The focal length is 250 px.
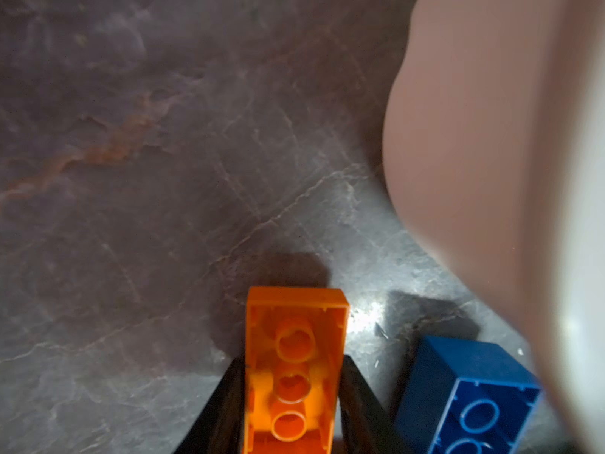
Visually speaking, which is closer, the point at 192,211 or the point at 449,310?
the point at 192,211

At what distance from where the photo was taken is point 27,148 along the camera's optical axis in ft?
0.233

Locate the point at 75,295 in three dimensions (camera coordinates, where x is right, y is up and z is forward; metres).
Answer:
(-0.078, -0.022, 0.084)

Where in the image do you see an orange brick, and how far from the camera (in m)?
(295, 369), 0.082 m

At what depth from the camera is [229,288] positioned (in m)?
0.089

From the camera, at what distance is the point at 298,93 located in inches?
2.99

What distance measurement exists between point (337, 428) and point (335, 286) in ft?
0.214

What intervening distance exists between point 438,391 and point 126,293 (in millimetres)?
112

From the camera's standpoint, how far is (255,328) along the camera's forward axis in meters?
0.081

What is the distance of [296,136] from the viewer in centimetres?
7.9

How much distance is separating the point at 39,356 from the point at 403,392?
0.142 m

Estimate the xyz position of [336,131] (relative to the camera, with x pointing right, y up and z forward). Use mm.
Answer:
(10, 28, 80)

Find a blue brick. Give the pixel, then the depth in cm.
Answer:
(469,392), 9.2 cm

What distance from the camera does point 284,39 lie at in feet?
0.236

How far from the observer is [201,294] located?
89 millimetres

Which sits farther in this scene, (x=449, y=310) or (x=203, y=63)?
(x=449, y=310)

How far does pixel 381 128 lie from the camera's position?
81 millimetres
